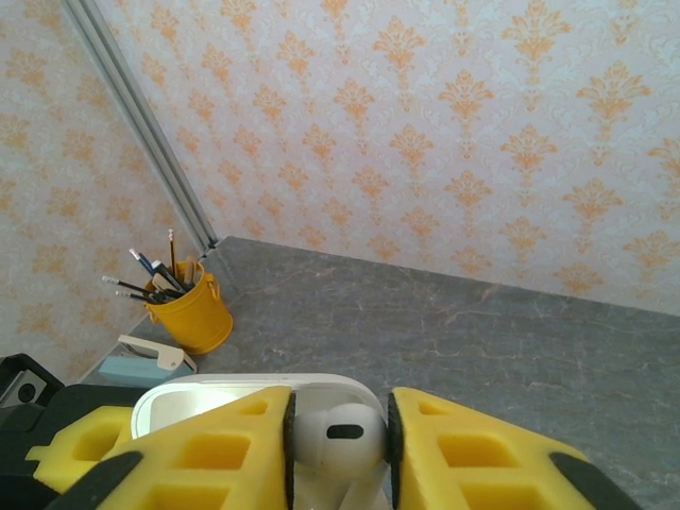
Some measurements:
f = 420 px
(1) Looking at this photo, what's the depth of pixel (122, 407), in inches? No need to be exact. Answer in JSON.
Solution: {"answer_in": 4}
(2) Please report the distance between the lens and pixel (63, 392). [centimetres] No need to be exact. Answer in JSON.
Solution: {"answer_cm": 12}
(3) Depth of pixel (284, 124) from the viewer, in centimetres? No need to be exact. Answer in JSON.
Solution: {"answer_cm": 62}
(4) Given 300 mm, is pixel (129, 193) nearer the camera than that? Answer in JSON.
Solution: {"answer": false}
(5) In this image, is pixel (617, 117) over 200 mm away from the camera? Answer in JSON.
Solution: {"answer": true}
